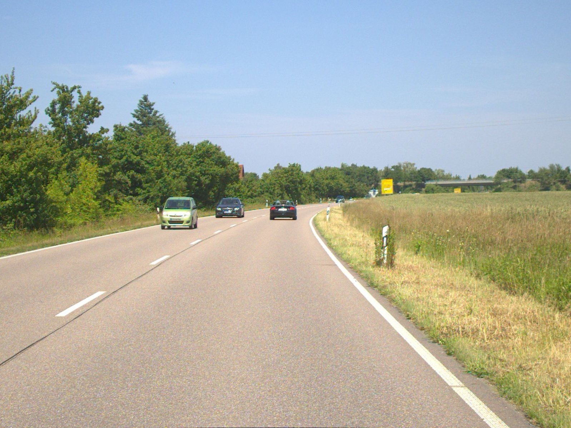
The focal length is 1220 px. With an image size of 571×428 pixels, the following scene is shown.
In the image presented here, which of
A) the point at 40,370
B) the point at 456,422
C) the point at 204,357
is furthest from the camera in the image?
the point at 204,357

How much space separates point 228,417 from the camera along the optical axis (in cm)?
849

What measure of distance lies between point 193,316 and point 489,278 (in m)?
8.61

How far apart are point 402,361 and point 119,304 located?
21.6 ft

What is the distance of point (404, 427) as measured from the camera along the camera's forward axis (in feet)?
27.0

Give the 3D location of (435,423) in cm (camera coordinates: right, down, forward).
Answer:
(101, 141, 829)

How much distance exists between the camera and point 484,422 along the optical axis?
8.39 m

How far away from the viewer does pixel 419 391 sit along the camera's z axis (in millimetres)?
9731

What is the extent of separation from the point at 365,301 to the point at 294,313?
200cm

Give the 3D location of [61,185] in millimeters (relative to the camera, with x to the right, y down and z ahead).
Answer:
(-11504, -1461, 62620)

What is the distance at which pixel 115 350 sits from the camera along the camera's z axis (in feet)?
39.8

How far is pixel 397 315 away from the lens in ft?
52.1

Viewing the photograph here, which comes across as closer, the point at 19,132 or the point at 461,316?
the point at 461,316

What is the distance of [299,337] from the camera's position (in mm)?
13287

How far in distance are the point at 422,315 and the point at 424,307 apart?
79 cm

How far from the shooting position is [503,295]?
19.2m

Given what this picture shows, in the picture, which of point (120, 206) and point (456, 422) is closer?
point (456, 422)

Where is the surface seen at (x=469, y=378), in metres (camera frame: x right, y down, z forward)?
(1.56, 1.38, 10.41)

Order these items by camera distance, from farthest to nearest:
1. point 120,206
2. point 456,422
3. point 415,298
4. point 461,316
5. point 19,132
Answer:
point 120,206 → point 19,132 → point 415,298 → point 461,316 → point 456,422

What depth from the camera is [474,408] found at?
350 inches

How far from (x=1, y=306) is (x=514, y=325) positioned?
6984 millimetres

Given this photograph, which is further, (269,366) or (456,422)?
(269,366)

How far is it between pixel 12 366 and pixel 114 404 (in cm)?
221
